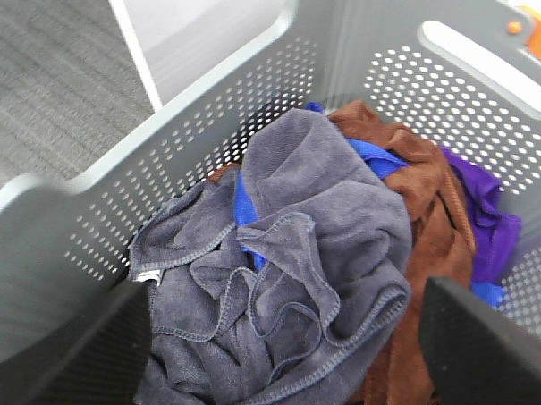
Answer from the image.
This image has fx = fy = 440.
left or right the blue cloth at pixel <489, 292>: Right.
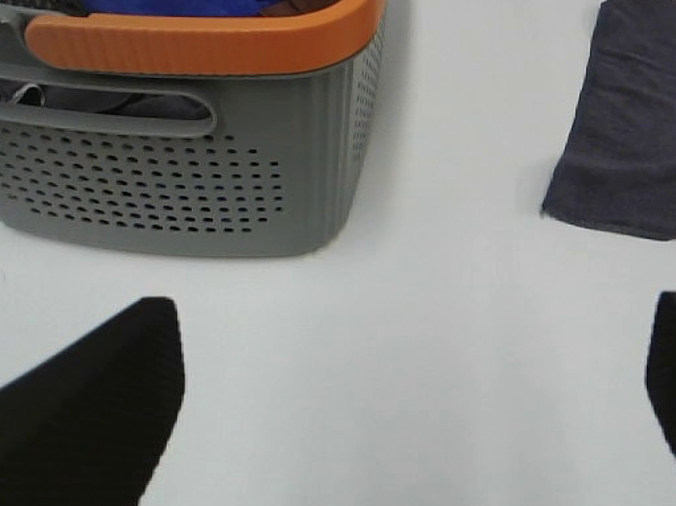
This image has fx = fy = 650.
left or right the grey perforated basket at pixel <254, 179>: Left.
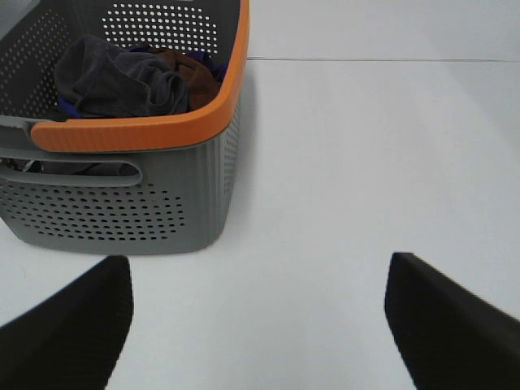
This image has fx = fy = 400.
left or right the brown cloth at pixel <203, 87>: Left.
